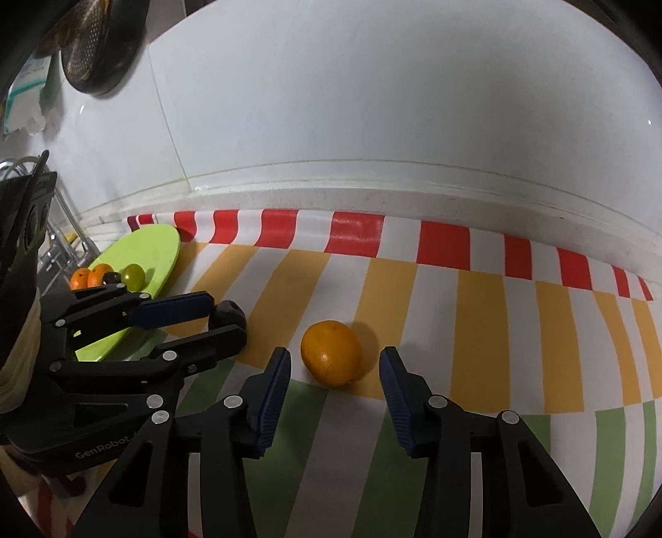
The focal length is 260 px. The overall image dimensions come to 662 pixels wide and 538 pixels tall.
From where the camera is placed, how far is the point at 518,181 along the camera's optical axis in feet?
0.52

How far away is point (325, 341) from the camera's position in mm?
124

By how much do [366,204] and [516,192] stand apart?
0.13m

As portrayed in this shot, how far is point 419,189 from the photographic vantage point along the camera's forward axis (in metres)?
0.18

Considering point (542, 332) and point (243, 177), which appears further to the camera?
point (243, 177)

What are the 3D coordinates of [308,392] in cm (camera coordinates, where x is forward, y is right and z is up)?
(13.1, -1.4, -5.9)

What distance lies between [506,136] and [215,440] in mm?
240

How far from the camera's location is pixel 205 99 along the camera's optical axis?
0.17 m

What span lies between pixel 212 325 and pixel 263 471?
0.302ft

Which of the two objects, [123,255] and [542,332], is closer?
[542,332]

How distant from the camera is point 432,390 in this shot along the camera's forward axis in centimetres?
12.2

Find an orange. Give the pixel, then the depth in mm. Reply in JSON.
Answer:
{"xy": [332, 357], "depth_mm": 120}

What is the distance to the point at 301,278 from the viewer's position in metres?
0.19

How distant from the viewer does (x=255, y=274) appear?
0.20 meters

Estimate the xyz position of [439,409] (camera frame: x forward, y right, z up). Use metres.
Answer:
(0.070, 0.034, -0.040)

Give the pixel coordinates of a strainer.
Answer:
(99, 46)

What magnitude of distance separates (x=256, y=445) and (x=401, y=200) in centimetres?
19.0

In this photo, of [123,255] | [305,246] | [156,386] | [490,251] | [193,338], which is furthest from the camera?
[123,255]

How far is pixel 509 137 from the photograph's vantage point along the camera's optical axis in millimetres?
136
